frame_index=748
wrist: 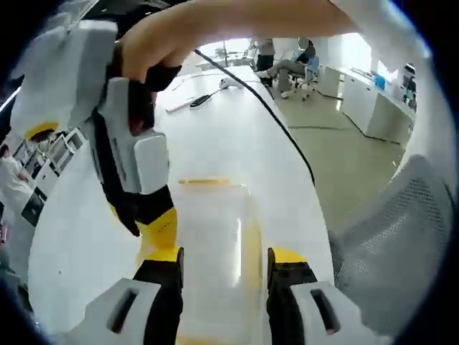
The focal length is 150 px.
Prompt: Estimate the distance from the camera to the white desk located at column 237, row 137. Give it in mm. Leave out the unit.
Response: 345

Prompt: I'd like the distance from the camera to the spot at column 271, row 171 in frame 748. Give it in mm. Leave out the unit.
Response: 261

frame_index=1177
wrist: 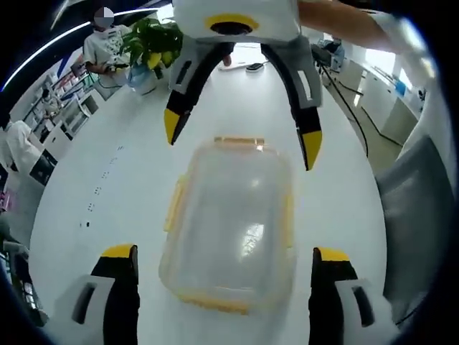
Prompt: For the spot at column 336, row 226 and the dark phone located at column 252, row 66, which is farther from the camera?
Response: dark phone located at column 252, row 66

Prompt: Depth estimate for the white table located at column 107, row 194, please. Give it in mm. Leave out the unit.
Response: 246

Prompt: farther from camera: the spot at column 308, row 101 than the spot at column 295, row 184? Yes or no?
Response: No

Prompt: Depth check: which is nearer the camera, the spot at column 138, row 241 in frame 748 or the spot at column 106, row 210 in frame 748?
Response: spot at column 138, row 241 in frame 748

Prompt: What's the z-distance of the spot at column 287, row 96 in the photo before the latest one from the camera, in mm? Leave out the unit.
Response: 2383

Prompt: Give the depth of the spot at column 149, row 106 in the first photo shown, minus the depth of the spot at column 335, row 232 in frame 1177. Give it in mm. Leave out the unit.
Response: -95

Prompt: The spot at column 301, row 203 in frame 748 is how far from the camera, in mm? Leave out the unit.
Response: 210

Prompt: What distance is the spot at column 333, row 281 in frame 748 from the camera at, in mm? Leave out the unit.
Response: 123

